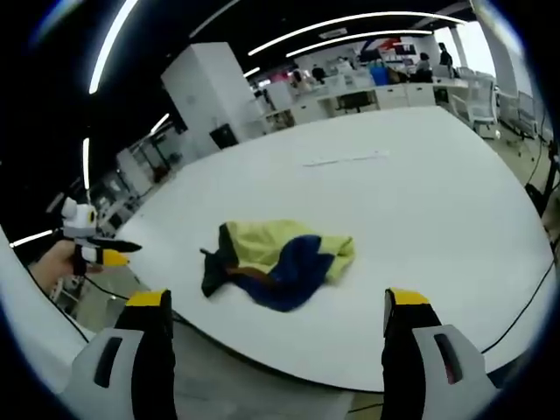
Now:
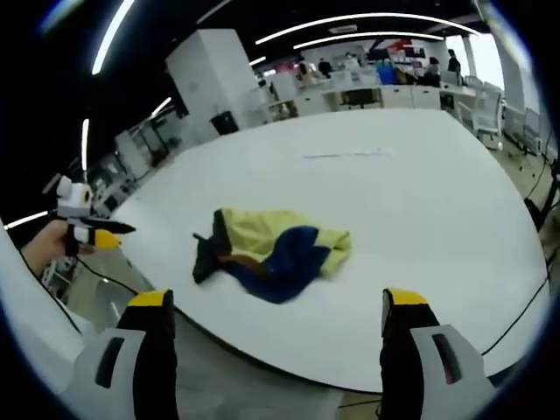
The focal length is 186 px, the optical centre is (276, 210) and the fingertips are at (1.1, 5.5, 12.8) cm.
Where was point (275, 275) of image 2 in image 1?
[281, 284]
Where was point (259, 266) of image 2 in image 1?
[266, 277]
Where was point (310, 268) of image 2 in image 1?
[315, 275]
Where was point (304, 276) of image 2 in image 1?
[310, 283]
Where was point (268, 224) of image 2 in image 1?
[271, 234]
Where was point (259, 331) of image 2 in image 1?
[268, 339]
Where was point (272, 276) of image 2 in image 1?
[278, 286]
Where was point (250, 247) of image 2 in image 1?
[256, 258]
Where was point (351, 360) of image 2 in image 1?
[357, 362]
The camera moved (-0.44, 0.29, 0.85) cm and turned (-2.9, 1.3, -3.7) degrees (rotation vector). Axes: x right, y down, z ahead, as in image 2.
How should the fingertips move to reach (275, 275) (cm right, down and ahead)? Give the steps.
Same point in image 1: (281, 284)
Lens distortion: small
With the camera's turn undone = (281, 284) rotated by (2.9, -1.3, 3.7) degrees = (272, 273)
Disparity in x = 272 - 275 = -3 px, too small to triangulate
Estimated depth ≈ 27.0 cm
Right of the camera ≈ -0.3 cm
Down from the camera ≈ 9.8 cm
From the fingertips = (right, down, depth) - fingertips = (-0.3, 9.8, 27.0) - (1.1, 5.5, 12.8) = (-1.4, 4.3, 14.2) cm
Between the fingers? no
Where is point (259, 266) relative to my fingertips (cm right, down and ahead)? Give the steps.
Same point in image 1: (266, 277)
Lens distortion: small
With the camera's turn undone = (266, 277) rotated by (2.9, -1.3, 3.7) degrees = (258, 266)
Disparity in x = 258 - 259 = -1 px, too small to triangulate
Estimated depth ≈ 29.1 cm
Right of the camera ≈ -2.8 cm
Down from the camera ≈ 9.1 cm
From the fingertips = (right, down, depth) - fingertips = (-2.8, 9.1, 29.1) - (1.1, 5.5, 12.8) = (-3.9, 3.6, 16.3) cm
Between the fingers? no
